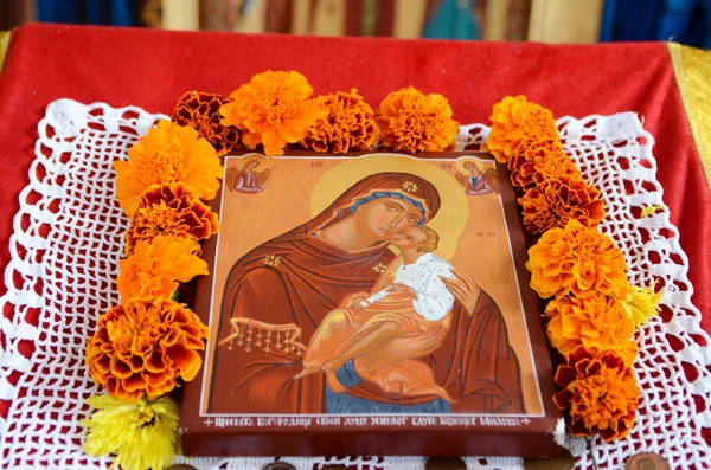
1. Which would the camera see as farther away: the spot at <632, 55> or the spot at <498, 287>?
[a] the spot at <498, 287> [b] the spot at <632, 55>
[b] the spot at <632, 55>
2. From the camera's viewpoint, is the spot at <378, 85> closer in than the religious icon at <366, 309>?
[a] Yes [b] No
[b] No
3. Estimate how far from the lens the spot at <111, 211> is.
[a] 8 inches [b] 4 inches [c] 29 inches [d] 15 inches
[c] 29 inches
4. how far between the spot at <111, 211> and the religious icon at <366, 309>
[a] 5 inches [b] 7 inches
[b] 7 inches
